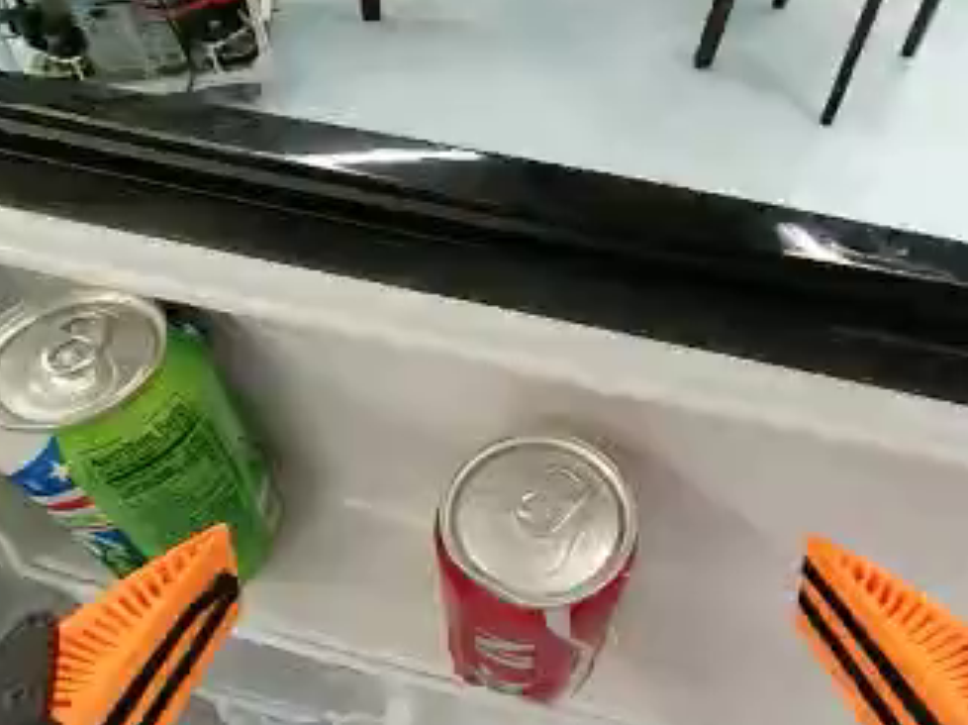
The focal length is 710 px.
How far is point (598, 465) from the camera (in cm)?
20.5
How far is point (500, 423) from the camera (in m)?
0.23
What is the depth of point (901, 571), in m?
0.23
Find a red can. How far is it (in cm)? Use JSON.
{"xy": [535, 536], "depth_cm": 19.0}
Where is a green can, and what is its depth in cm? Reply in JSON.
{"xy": [93, 372], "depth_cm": 19.7}
